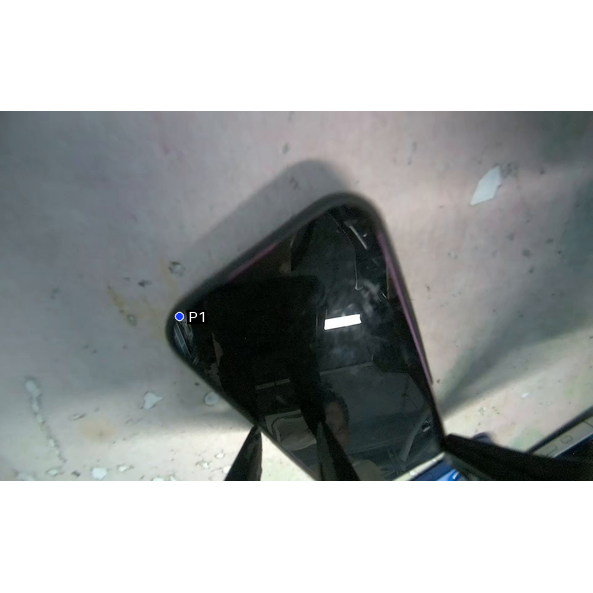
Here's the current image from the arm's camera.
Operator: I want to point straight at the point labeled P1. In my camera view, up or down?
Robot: up
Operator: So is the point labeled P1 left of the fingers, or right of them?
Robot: left
